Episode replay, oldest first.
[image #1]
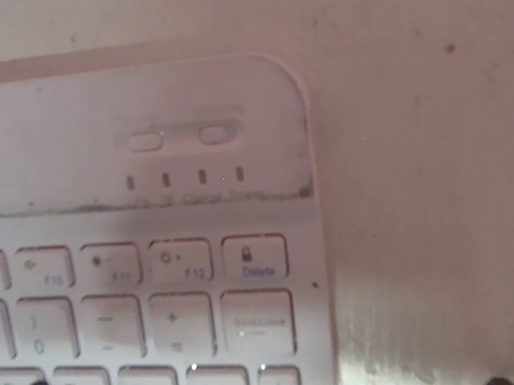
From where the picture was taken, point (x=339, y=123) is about 0.10 m away.
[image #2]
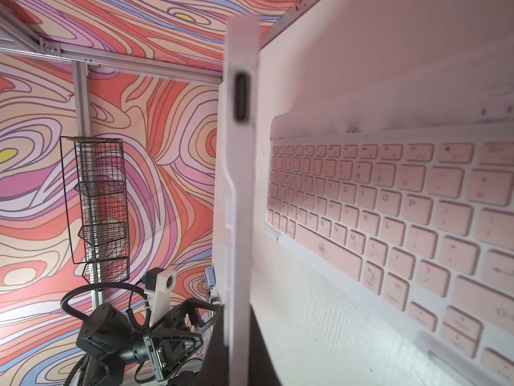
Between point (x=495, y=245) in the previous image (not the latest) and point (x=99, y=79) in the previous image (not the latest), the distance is 0.09 m.
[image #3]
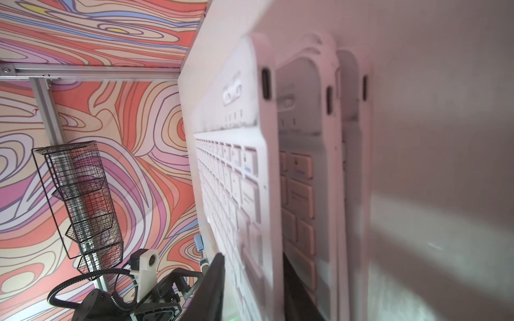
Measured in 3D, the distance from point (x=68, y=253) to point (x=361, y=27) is 0.90 m.
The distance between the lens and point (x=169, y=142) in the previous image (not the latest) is 0.65 m.
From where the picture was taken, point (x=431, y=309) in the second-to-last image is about 0.13 m away.
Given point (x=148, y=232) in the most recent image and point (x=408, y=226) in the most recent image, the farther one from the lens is point (x=148, y=232) in the most recent image.
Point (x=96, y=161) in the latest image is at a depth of 0.58 m.
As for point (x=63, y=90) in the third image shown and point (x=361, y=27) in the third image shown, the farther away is point (x=63, y=90) in the third image shown.
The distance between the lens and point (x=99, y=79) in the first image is 0.11 m.
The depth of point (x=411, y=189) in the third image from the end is 0.10 m.
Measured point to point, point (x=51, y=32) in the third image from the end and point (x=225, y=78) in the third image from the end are 0.04 m apart.
